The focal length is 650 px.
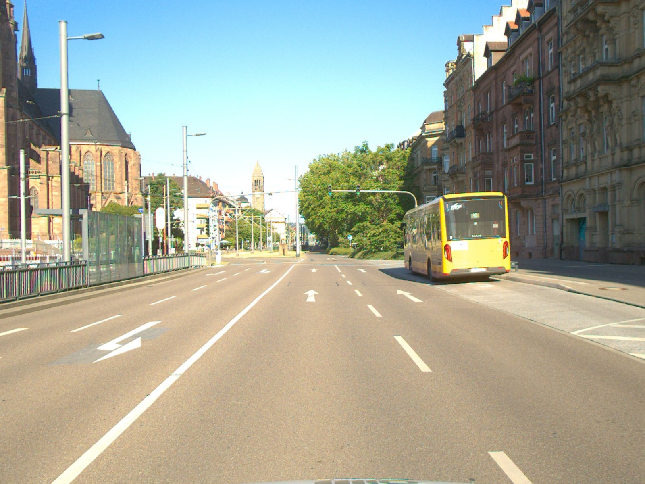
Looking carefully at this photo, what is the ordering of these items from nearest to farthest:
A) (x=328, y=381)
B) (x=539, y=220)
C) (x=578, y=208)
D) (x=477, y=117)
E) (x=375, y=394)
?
(x=375, y=394)
(x=328, y=381)
(x=578, y=208)
(x=539, y=220)
(x=477, y=117)

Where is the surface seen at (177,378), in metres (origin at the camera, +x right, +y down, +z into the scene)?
(-1.68, 1.51, 7.60)

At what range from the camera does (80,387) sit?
7.32m

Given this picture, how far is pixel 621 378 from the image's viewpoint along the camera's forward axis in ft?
24.3

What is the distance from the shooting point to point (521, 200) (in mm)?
46112

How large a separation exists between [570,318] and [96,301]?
14621 mm

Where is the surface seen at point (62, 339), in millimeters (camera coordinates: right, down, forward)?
(-4616, 1650, 11653)

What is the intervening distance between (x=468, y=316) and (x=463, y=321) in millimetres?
773

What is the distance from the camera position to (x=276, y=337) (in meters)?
10.7

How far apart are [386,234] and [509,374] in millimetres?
54745

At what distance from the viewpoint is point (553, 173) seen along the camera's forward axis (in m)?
44.2

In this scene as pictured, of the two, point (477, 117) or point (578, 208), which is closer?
point (578, 208)

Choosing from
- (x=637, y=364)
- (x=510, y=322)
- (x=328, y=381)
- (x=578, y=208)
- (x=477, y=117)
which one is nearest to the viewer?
(x=328, y=381)

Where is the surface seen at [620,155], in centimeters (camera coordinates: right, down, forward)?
(1536, -426, 3333)

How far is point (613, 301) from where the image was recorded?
51.0 feet

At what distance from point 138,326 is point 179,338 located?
7.48 feet

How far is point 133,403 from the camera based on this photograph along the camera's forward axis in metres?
6.50

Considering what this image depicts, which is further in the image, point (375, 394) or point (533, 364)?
point (533, 364)

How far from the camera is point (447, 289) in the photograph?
22.0m

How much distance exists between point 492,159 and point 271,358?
51.4m

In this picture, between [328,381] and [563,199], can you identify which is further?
[563,199]

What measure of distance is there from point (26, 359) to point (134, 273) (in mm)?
20295

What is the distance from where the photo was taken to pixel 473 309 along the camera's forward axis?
1529 centimetres
